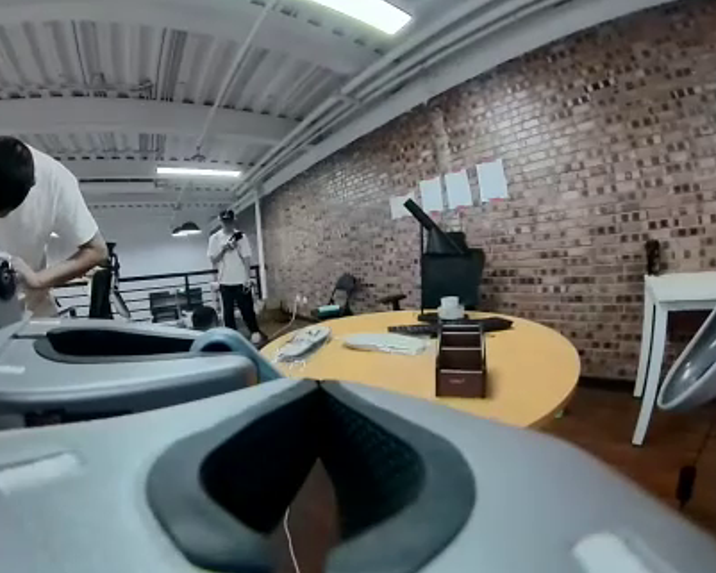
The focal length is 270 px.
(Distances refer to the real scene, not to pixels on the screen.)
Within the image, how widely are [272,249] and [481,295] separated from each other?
3.879m

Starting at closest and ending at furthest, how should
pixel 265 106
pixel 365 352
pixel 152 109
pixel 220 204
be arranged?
pixel 365 352 → pixel 152 109 → pixel 265 106 → pixel 220 204

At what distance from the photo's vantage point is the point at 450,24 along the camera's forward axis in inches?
56.81

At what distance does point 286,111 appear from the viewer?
2950 millimetres

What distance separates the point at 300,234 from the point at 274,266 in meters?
1.226

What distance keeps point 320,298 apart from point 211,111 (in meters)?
2.771

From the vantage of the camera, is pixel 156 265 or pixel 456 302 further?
pixel 156 265

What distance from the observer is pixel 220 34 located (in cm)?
123.0

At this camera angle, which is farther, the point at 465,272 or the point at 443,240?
the point at 465,272

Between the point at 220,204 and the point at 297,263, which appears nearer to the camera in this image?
the point at 297,263

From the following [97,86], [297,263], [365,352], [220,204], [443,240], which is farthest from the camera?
[220,204]

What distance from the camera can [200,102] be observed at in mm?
2350

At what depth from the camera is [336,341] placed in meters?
0.978

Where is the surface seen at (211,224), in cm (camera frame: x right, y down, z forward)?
(-311.2, -128.0, 510.3)

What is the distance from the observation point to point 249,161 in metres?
4.376

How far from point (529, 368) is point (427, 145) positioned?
2.199m

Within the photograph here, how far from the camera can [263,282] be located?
526.9 cm

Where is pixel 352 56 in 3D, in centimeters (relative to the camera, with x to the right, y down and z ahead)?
(1.0, -202.7, 188.2)

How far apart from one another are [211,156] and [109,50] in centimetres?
273.2

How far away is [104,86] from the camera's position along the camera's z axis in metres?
1.497

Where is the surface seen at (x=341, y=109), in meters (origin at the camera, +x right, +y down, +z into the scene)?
(-0.130, -1.845, 2.453)

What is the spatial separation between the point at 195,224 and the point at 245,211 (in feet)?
3.631

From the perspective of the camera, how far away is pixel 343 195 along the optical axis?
318.1cm
